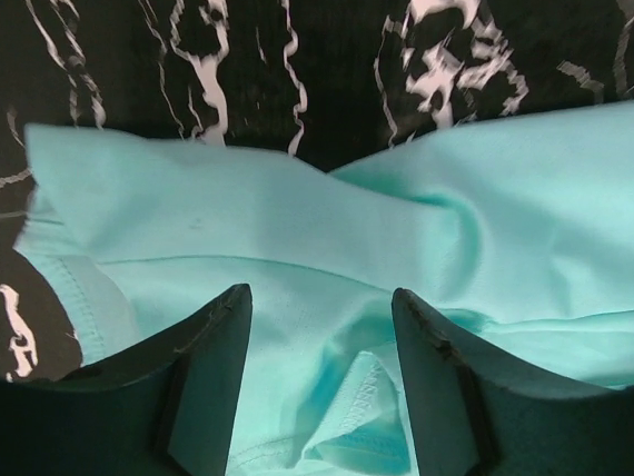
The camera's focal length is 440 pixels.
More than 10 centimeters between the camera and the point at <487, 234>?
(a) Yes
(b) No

a

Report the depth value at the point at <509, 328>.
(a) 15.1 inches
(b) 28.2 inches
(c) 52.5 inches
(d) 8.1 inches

d

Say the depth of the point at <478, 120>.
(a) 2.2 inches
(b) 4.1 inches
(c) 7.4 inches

c

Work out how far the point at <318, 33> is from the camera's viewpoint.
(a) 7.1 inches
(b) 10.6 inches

a

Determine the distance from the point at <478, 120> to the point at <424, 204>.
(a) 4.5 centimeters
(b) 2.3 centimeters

a

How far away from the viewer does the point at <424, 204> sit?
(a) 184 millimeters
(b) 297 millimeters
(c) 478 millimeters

a

